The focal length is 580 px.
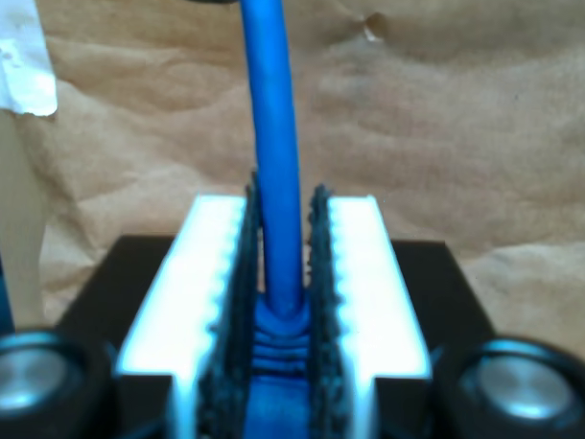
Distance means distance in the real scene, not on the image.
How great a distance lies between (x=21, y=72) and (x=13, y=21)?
2.9 cm

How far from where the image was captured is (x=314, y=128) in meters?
0.350

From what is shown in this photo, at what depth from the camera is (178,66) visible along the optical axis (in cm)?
33.4

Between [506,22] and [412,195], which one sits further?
[412,195]

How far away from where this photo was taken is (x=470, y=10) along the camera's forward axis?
304mm

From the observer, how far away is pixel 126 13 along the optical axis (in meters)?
0.317

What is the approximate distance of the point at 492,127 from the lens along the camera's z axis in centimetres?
33.8

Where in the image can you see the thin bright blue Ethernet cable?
(274, 170)

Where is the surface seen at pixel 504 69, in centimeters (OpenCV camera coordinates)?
(11.6, -8.2, 32.0)

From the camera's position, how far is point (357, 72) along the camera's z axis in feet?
1.077

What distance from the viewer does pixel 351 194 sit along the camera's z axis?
37.2cm

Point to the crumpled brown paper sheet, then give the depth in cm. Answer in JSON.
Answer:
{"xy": [464, 131], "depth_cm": 34.1}

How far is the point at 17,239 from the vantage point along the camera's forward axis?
0.413 m

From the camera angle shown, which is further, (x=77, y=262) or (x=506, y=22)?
(x=77, y=262)

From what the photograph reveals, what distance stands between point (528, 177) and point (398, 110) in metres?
0.091

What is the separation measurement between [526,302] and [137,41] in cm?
29.5

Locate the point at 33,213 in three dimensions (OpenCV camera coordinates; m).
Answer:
(-0.175, -0.004, 0.399)

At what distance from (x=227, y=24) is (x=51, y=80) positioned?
111 millimetres
